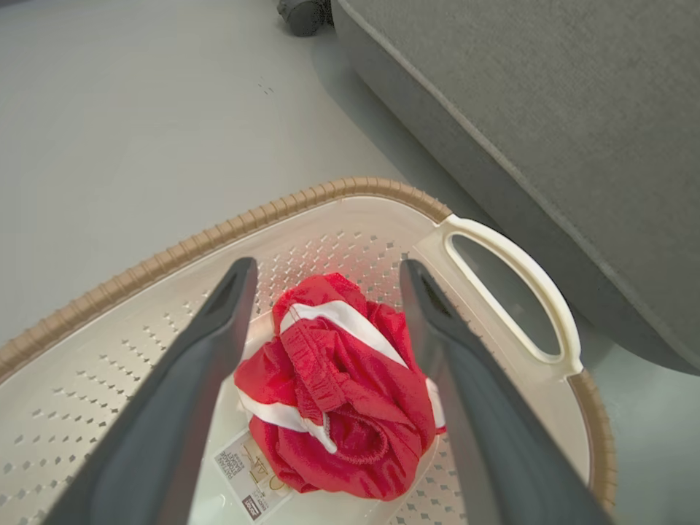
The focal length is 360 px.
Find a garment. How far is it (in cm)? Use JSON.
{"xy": [337, 394], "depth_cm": 21.1}
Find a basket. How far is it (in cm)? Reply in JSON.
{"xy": [11, 431], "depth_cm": 15.7}
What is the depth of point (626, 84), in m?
0.217
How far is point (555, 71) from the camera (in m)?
0.244
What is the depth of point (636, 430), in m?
0.365
